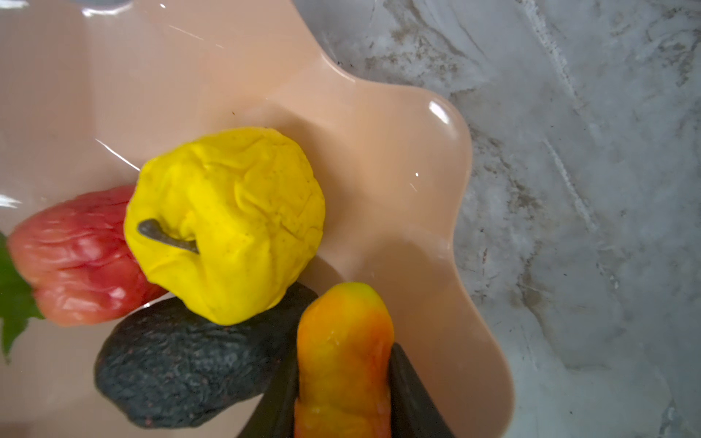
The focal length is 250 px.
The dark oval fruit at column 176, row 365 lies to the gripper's left.
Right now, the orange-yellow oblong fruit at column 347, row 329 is 2.6 cm from the gripper tips.
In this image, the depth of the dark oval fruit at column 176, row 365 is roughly 9.2 cm.
